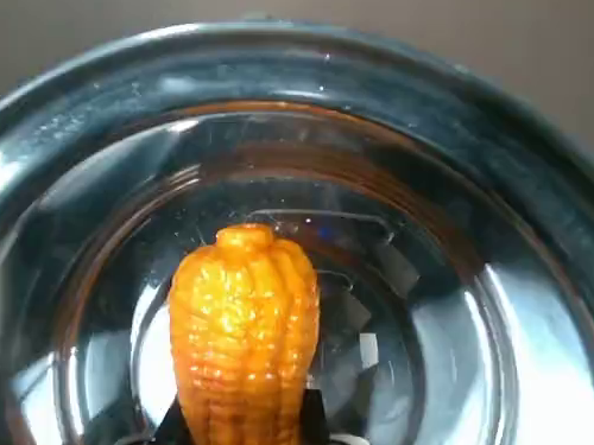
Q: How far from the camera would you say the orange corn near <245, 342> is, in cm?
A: It's 11.8 centimeters away.
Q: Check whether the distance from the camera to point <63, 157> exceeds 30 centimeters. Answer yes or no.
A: No.
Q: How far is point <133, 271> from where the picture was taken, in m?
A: Depth: 0.208 meters.
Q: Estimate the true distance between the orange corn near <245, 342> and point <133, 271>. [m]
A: That's roughly 0.109 meters.
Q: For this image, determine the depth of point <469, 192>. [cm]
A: Its depth is about 15.8 centimeters.
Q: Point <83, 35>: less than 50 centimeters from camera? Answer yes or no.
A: Yes.
